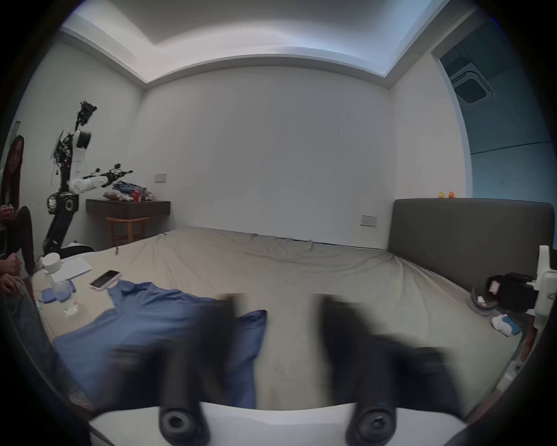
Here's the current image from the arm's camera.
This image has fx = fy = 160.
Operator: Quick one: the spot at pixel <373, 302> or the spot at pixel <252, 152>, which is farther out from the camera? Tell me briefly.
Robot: I'd go with the spot at pixel <252, 152>.
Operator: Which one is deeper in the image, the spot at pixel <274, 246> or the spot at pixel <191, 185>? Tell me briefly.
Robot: The spot at pixel <191, 185>.
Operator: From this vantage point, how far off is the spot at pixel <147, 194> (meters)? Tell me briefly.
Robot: Roughly 1.33 metres.
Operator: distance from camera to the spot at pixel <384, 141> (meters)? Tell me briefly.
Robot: It's roughly 1.30 metres from the lens.
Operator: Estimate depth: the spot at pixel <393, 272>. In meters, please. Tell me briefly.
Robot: Somewhere near 0.79 metres.
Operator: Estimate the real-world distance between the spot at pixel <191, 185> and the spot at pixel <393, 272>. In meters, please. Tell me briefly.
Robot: About 1.81 metres apart.
